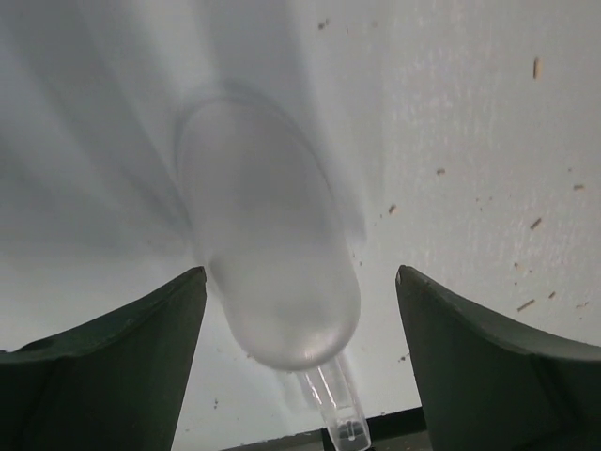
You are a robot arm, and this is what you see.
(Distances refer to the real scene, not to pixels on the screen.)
spatial distance point 254,379 to point 195,77 ... 180 millimeters.
front-most of point 472,116, point 195,77 ... Point 195,77.
point 219,237/point 122,75 closer to camera ... Point 122,75.
direct distance point 219,237–point 233,118 ... 52 millimeters.
point 233,118 z distance from camera ... 127 millimeters.
true distance point 122,75 to point 472,116 ... 123 millimeters.
